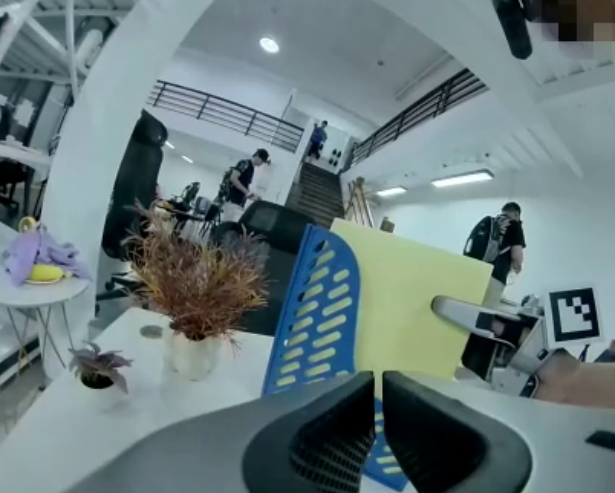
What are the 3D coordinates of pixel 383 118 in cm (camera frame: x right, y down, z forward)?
(218.1, -408.4, 651.3)

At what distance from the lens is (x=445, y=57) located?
3.761 metres

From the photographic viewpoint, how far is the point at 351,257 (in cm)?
27.6

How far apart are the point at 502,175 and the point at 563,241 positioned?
1396 mm

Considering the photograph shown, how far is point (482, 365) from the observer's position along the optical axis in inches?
8.27

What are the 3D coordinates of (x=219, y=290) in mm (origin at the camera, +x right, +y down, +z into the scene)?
(-128, 61, 336)

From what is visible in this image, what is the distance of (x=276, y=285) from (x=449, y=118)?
279.7 cm

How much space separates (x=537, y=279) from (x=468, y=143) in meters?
1.817

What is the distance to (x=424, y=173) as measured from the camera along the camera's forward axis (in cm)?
375.5

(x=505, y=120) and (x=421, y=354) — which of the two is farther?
(x=505, y=120)

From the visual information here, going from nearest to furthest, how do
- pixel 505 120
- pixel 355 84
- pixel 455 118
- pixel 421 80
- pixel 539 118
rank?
pixel 539 118
pixel 505 120
pixel 455 118
pixel 421 80
pixel 355 84

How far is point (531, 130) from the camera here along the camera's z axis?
1522mm

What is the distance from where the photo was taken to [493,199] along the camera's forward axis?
2555mm

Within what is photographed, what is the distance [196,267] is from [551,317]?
440 mm

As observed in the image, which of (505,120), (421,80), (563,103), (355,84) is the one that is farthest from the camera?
(355,84)

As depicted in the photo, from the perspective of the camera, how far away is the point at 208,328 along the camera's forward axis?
347 mm

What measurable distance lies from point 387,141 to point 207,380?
15.981ft

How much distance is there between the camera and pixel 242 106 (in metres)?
5.898

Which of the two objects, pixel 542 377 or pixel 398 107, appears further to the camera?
pixel 398 107

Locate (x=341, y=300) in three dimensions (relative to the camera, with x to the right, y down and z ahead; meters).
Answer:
(0.040, 0.066, 0.275)

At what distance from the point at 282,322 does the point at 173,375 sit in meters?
0.229

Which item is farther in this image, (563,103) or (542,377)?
(563,103)

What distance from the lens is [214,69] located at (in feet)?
18.530
